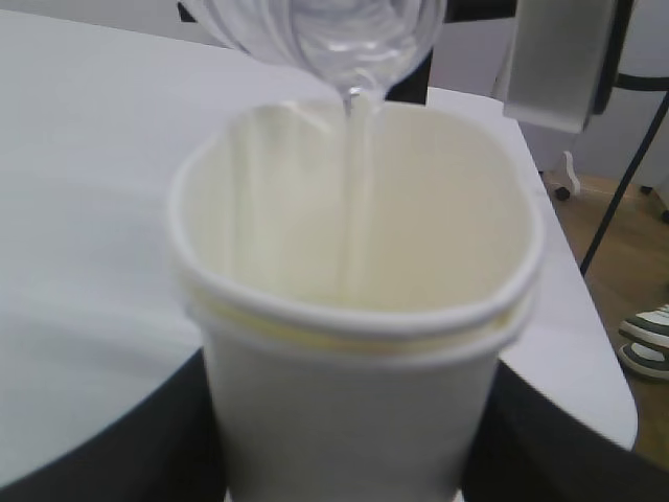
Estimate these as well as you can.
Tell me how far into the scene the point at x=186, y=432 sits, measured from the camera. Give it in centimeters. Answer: approx. 7.5 cm
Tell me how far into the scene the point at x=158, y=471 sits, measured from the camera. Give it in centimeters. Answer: approx. 6.5 cm
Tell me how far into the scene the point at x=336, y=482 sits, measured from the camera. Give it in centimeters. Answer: approx. 7.9 cm
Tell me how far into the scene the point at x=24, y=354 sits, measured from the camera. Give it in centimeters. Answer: approx. 20.9 cm
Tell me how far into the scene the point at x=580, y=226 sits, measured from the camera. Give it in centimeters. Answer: approx. 144.3 cm
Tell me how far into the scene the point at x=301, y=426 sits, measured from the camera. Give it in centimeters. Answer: approx. 7.4 cm
